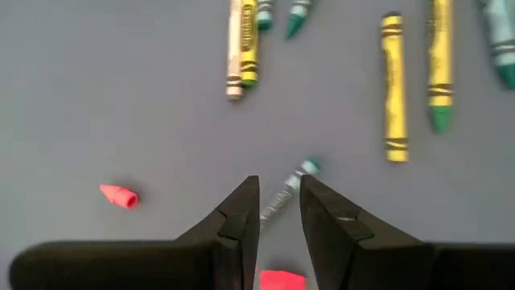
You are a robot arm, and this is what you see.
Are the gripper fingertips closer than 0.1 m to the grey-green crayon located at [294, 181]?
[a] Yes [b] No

[a]

